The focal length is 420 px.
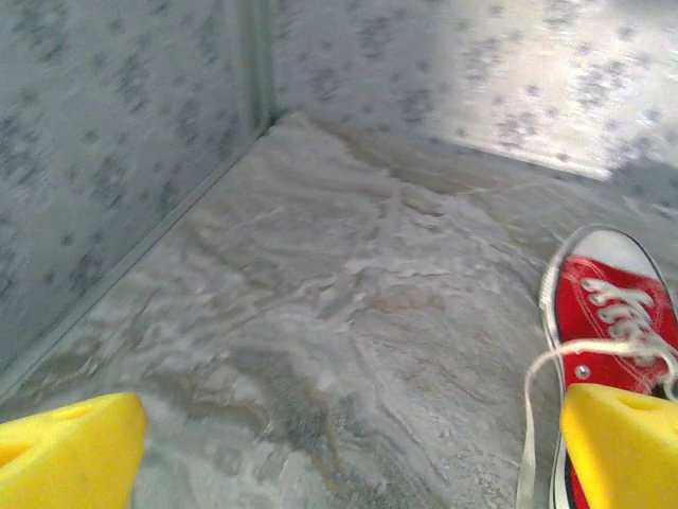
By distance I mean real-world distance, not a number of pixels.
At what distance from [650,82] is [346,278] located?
34.4 centimetres

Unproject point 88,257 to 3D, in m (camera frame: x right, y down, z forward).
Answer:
(-0.226, 0.002, 0.364)

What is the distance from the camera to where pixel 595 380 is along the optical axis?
0.241 meters

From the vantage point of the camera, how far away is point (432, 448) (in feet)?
0.830

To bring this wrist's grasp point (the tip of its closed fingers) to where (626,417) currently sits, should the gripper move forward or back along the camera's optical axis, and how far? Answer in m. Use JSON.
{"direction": "back", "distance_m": 0.020}

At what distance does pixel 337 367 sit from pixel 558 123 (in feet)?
1.167

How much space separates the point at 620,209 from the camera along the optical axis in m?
0.428

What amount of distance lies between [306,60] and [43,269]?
35.7 cm

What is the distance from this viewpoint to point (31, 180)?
29.6 cm

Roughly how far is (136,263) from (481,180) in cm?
34.8

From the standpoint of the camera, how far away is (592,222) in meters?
0.410

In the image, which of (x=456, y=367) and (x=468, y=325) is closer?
(x=456, y=367)

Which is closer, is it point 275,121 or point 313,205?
point 313,205

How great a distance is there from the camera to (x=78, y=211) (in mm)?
341

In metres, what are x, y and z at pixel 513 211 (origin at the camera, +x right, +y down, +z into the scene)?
(0.169, -0.044, 0.415)

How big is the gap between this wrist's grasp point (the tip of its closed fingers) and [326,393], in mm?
189

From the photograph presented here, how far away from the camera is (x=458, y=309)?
1.073 feet

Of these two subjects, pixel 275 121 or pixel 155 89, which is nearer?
pixel 155 89

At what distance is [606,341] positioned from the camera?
24.7 centimetres

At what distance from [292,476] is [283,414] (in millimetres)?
38

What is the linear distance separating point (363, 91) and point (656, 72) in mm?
292

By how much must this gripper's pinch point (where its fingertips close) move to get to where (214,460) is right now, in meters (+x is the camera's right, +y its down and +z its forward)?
(-0.077, 0.085, 0.148)

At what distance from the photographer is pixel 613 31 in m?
0.374

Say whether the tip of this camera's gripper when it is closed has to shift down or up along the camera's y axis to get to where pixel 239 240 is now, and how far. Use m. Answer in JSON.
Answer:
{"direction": "up", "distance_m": 0.048}

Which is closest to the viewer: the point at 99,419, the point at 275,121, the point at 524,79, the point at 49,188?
the point at 99,419

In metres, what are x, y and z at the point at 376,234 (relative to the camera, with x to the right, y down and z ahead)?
(0.030, -0.018, 0.381)

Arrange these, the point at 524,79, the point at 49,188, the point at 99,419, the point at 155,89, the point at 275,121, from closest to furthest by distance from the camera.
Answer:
1. the point at 99,419
2. the point at 49,188
3. the point at 155,89
4. the point at 524,79
5. the point at 275,121
